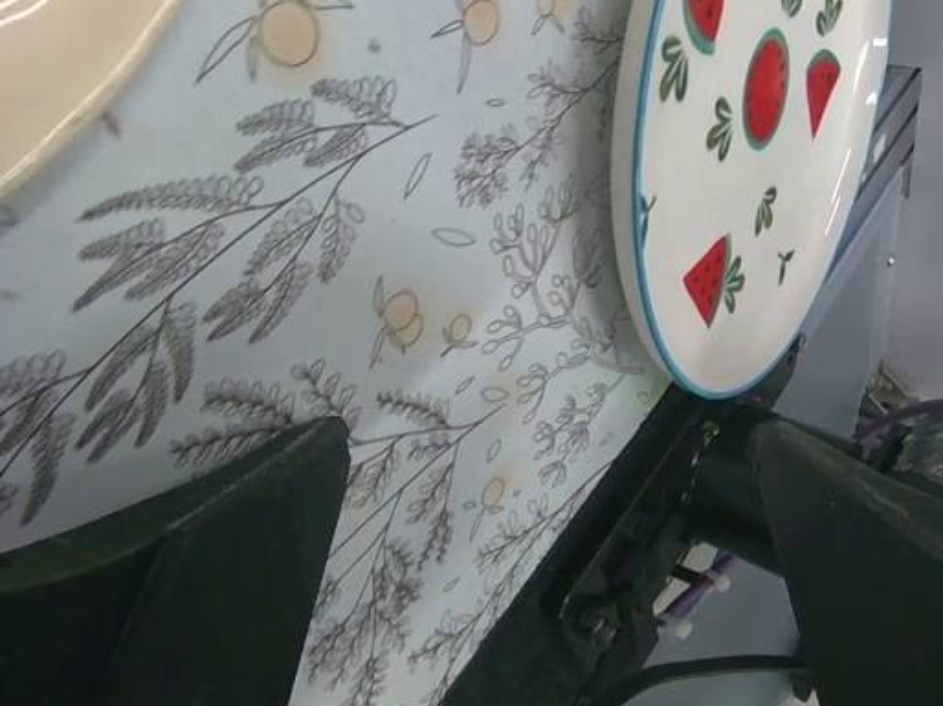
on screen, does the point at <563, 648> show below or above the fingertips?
below
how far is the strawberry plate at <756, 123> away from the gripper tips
16.6 centimeters
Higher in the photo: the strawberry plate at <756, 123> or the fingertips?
the strawberry plate at <756, 123>
